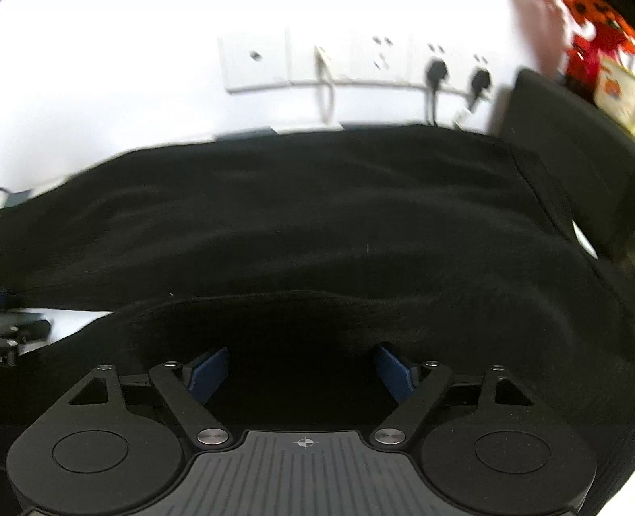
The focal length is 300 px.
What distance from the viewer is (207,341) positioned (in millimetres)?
121

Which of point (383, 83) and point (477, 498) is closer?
point (477, 498)

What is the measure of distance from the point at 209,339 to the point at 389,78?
0.44 m

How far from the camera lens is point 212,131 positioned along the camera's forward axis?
0.41 meters

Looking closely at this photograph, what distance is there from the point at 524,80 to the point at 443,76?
0.15 metres

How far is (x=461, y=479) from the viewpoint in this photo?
0.04 meters

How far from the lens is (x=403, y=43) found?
35.3 centimetres

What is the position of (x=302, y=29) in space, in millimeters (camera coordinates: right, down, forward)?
(-16, -313, 327)

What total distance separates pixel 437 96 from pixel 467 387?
0.48 metres

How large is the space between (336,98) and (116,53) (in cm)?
33.6

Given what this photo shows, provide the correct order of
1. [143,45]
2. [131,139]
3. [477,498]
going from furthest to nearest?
[131,139] → [143,45] → [477,498]

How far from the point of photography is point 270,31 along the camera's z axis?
0.32 metres

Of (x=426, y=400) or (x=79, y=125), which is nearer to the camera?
(x=426, y=400)

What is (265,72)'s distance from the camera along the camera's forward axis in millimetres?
366

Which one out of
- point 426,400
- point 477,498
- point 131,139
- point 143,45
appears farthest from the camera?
point 131,139

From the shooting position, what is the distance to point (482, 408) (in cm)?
6.1

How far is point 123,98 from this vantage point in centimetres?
33.8

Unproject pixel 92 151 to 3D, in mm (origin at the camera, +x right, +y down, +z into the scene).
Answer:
(-364, -183, 375)

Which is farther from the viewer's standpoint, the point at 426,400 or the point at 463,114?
the point at 463,114

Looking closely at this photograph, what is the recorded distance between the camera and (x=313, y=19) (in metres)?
0.32

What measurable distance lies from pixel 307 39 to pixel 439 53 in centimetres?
20.5

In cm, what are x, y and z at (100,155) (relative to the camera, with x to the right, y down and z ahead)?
(-34.9, -17.5, 38.5)

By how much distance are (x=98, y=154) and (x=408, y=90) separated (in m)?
0.51
